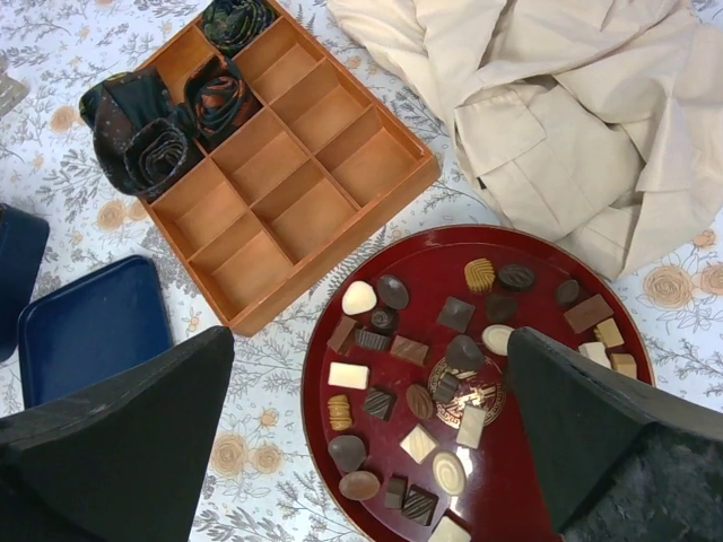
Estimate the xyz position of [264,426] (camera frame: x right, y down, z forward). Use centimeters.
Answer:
(-9.5, 15.4, 48.3)

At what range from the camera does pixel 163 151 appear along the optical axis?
55.5cm

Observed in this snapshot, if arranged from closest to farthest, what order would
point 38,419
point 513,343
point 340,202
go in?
point 38,419 → point 513,343 → point 340,202

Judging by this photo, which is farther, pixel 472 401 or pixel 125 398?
pixel 472 401

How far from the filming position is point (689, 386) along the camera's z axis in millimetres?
398

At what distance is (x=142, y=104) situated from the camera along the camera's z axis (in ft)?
1.738

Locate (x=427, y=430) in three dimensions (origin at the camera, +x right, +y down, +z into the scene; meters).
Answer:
(0.059, 0.143, 0.434)

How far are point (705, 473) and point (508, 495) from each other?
39.0cm

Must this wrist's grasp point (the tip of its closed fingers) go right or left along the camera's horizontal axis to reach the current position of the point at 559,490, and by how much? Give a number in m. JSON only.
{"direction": "right", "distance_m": 0.042}

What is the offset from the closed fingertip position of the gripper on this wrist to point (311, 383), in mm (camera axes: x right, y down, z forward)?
(-50, 86, 313)

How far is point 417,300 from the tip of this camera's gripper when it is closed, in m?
0.326

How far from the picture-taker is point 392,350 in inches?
17.84

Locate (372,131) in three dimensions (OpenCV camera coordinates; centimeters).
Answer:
(1.2, -14.9, 52.3)

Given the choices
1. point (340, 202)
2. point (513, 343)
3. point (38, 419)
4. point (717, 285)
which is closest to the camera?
point (38, 419)

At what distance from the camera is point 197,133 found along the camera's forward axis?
52.9 centimetres

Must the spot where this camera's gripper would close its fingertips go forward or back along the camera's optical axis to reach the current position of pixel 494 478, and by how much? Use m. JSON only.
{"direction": "forward", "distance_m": 0.263}

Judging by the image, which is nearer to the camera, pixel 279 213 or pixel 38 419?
pixel 38 419

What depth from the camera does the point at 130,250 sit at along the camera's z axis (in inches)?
22.83

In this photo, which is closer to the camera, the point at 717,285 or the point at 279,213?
the point at 717,285

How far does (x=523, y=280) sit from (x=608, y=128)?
156mm

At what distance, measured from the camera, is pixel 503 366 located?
437 mm

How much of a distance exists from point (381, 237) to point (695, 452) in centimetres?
44.6

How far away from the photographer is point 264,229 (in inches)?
19.15

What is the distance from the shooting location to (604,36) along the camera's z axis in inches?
17.83

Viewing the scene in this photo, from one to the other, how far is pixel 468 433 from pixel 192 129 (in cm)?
41.6

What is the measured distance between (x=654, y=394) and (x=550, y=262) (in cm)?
37.7

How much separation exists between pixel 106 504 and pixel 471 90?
454 mm
